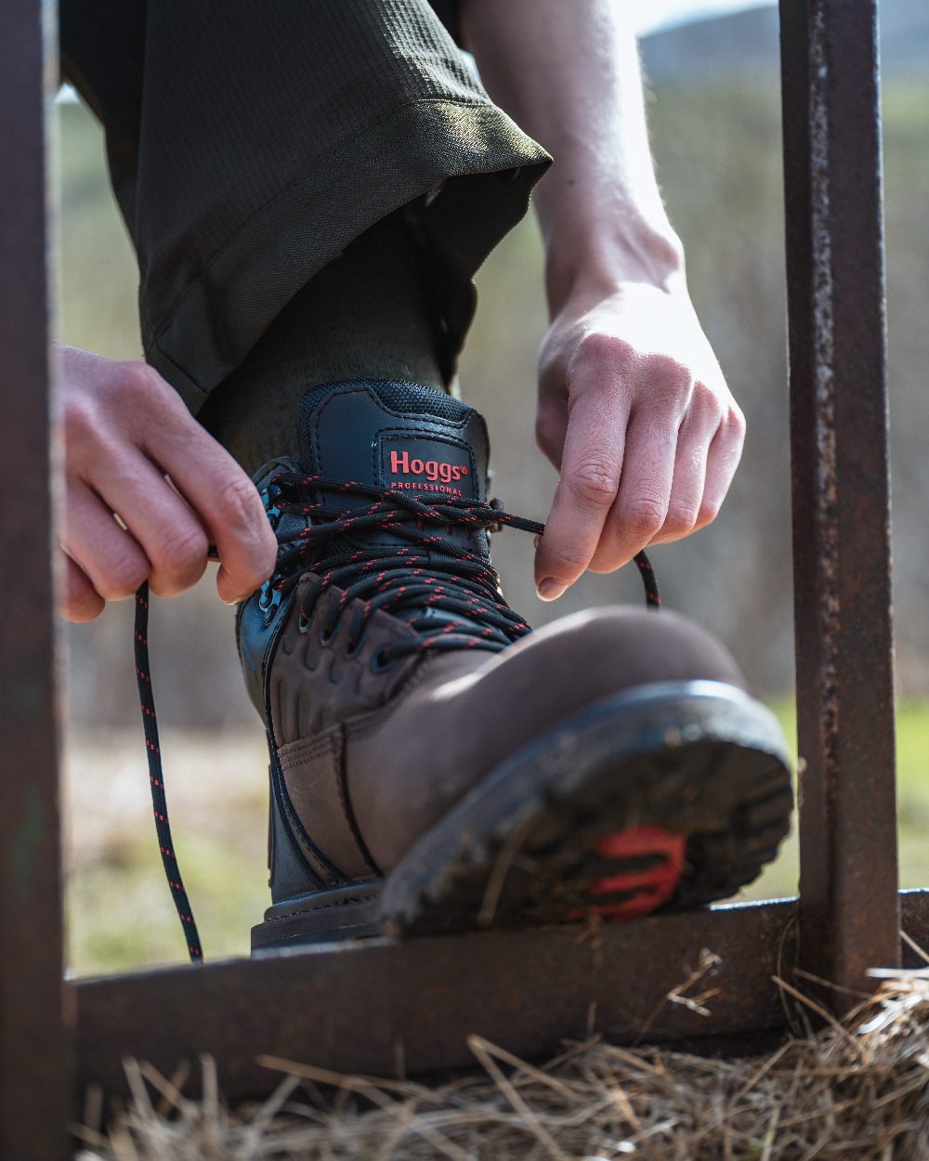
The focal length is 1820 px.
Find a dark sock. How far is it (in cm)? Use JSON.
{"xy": [331, 344], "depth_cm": 71.0}
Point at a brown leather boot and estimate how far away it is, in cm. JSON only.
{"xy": [474, 707], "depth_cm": 51.1}
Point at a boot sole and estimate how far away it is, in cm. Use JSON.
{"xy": [586, 826], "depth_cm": 47.5}
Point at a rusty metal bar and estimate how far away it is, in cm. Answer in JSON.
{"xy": [436, 999], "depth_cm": 52.5}
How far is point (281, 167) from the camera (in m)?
0.681
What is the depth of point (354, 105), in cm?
67.2
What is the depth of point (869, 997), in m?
0.553
